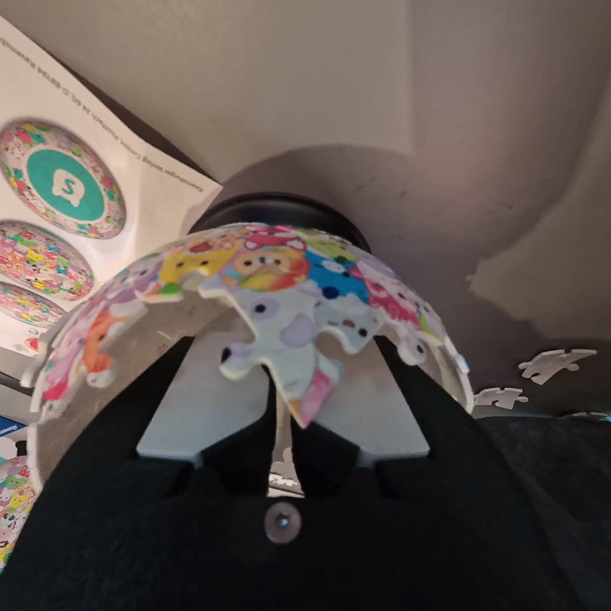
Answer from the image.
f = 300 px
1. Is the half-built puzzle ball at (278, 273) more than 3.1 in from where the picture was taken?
no
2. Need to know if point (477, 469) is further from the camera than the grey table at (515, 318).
no
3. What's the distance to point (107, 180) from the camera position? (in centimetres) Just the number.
10.9
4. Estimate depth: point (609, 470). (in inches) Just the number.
8.2
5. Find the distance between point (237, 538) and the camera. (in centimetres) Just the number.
4.6
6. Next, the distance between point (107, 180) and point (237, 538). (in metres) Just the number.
0.121
